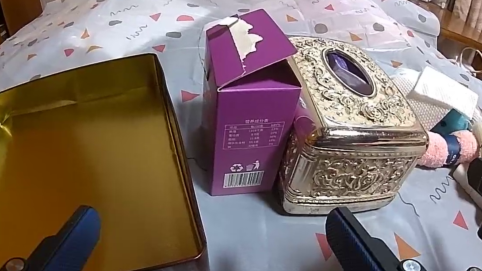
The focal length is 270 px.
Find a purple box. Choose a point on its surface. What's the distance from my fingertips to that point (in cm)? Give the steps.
Where the fingertips would meet: at (211, 197), depth ≈ 13.1 cm
Purple box: at (252, 94), depth ≈ 17.3 cm
Ahead = object depth - fingertip depth = 17.3 - 13.1 = 4.2 cm
Right of the fingertips ≈ 2.6 cm
Down from the fingertips ≈ -5.5 cm
Distance = √(ahead² + right² + down²) = √(4.2² + 2.6² + (-5.5)²) = 7.4 cm
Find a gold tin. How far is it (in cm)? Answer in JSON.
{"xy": [355, 144], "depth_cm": 17.0}
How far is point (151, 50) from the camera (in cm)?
46.4
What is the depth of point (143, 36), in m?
0.498
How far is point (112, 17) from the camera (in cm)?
54.4
